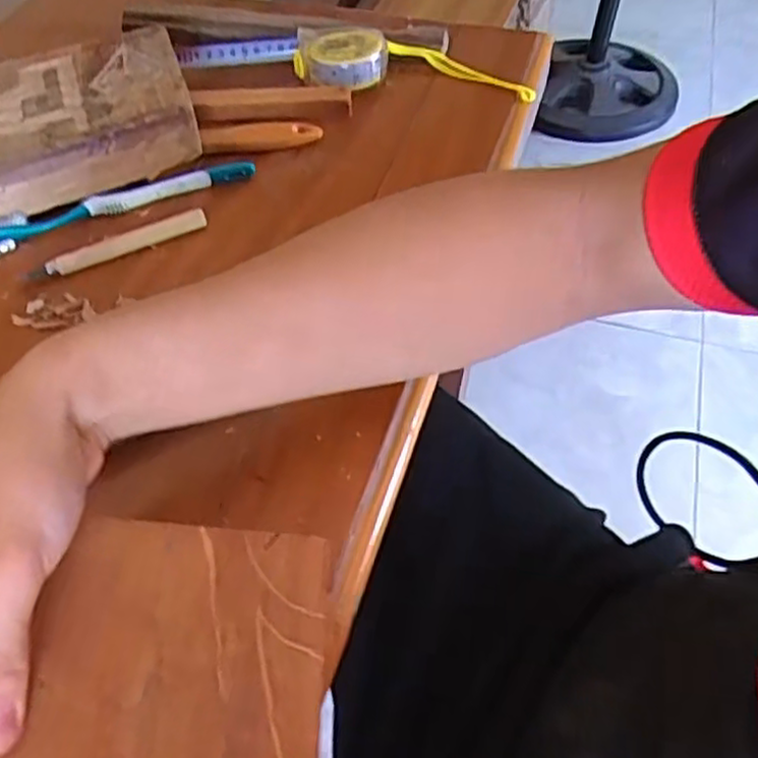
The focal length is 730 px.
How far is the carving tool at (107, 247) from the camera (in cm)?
47.8
